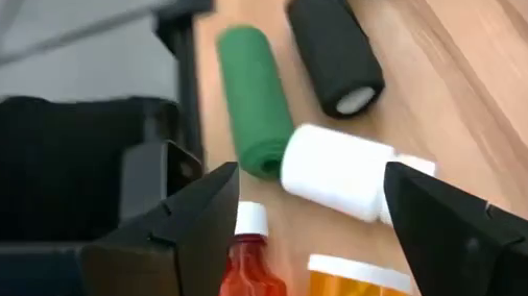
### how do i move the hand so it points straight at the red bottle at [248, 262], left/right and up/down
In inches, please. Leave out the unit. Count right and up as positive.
[-1.0, -2.6]

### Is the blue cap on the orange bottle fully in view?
The orange bottle's cap is white, not blue.

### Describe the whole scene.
A dark gripper reaches over a light wooden surface holding several bottles and rolls. A white bottle lies on its side near the middle, with a green roll and a black roll beyond it. A red bottle and an orange bottle, both with white caps, are near the bottom edge, and the left side is dark and blurry.

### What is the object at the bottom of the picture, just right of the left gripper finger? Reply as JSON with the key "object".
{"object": "red bottle with a white cap"}

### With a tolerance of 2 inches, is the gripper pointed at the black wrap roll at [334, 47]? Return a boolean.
true

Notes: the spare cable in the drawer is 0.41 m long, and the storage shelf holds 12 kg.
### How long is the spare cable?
The spare cable is 0.41 m long.

